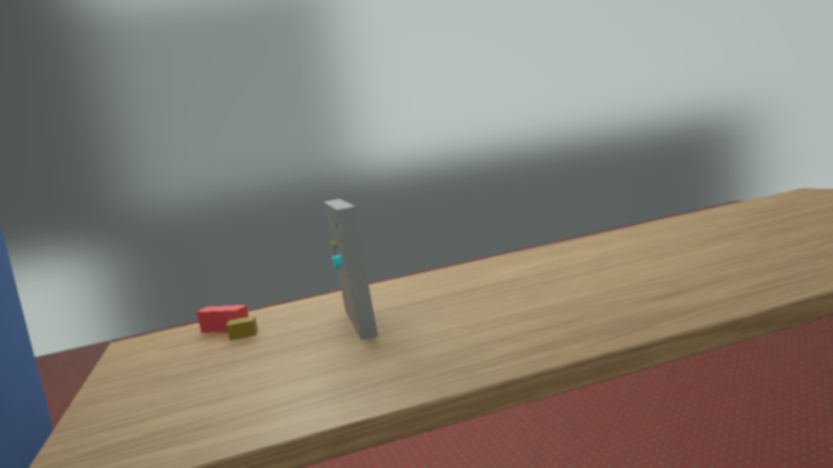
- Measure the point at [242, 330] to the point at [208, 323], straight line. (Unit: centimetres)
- 10.3 centimetres
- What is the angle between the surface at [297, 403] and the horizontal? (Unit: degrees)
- 0°
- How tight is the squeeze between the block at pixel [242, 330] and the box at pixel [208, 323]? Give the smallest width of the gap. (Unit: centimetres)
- 1.6 centimetres
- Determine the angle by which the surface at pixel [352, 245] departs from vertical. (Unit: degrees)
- 0°
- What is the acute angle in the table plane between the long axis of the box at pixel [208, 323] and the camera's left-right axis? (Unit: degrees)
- 26°
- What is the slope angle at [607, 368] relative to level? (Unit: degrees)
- 90°
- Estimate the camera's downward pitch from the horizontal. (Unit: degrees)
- 8°
